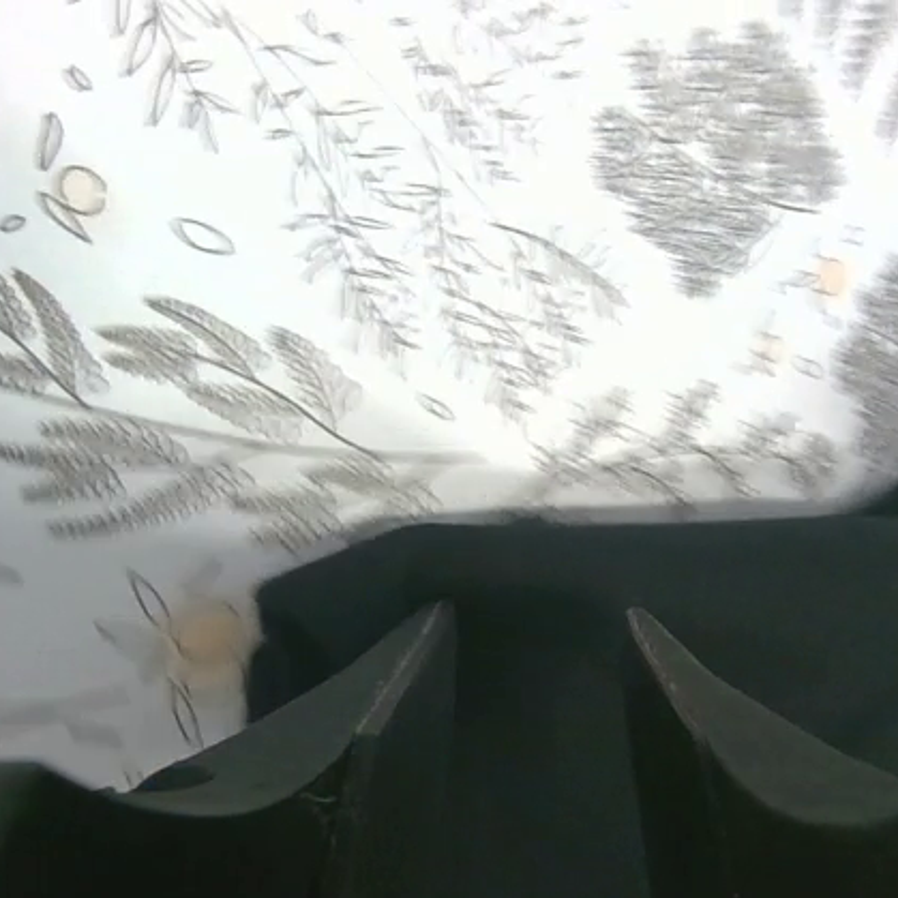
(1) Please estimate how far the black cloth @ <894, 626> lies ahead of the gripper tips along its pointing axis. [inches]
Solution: 1.7 in in the pointing direction.
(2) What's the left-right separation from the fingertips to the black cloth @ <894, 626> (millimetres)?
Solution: Should be 99 mm right.
